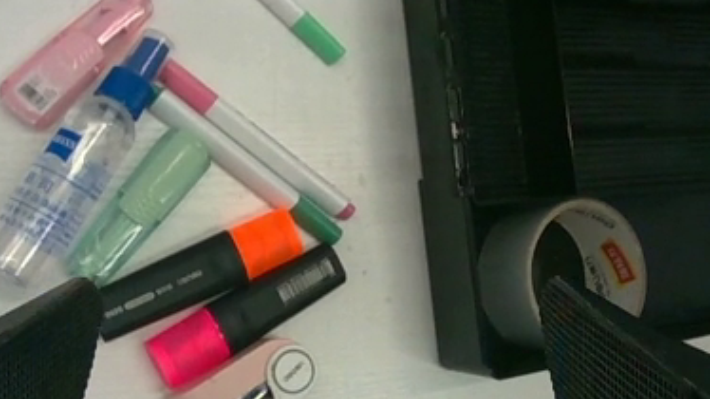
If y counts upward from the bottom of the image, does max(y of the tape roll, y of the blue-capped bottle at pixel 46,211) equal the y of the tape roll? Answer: no
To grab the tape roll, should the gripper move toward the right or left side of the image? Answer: right
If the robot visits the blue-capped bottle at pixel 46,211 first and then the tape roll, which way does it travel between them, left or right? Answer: right
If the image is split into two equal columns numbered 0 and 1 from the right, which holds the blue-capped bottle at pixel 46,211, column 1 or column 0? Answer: column 1
